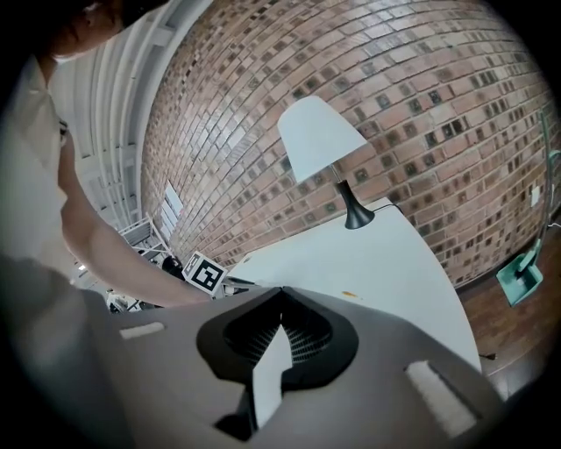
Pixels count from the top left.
Looking from the camera, how much further away is the spot at x=254, y=203 than the spot at x=258, y=101?
1) 5.9 cm
2) 23.5 cm
3) 11.8 cm
4) 3.0 cm
Answer: 2
how much behind the spot at x=394, y=297 is the spot at x=333, y=112
1) 5.1 cm
2) 10.6 cm
Answer: 2
Could you check if the spot at x=314, y=244 is closer to the camera than 90 cm?
1) Yes
2) No
Answer: 1
